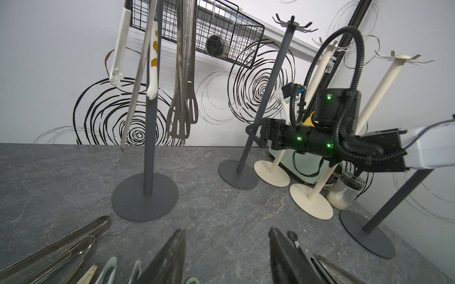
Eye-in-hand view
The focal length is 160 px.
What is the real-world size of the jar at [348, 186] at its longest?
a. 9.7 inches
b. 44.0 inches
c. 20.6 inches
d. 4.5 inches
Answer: d
